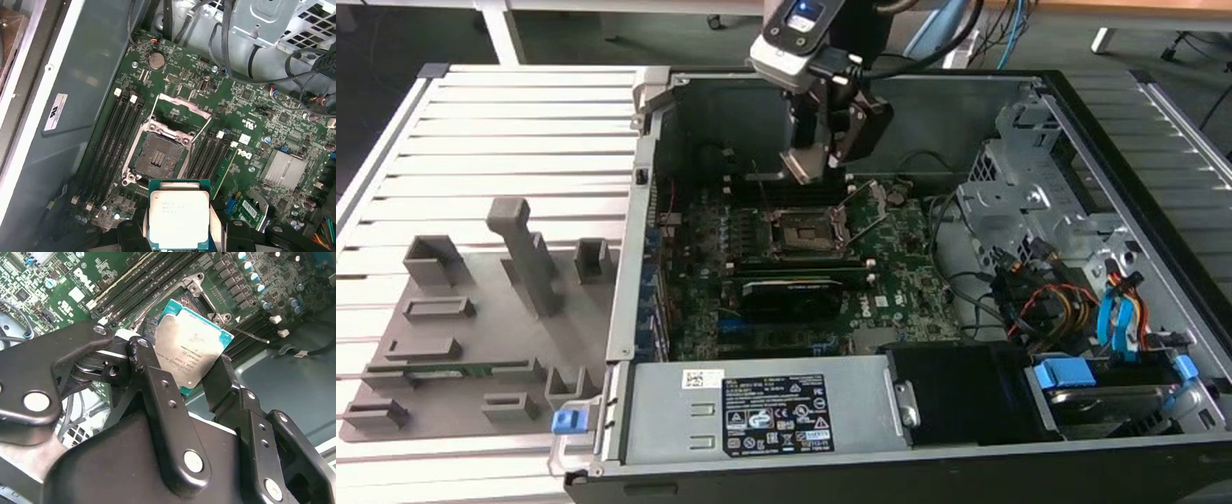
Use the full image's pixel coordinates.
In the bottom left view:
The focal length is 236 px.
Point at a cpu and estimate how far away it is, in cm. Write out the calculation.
Location: (191, 352)
Endpoints: (157, 327), (211, 367)
Size in the image = √((211 - 157)² + (367 - 327)²) = 67 px
Physical size ≈ 4.1 cm
Distance from the camera = focal length · physical size / size in the image = 236 · 4.1 / 67 = 14.4 cm
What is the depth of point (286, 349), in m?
0.268
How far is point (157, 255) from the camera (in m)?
0.239
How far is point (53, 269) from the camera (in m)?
0.244
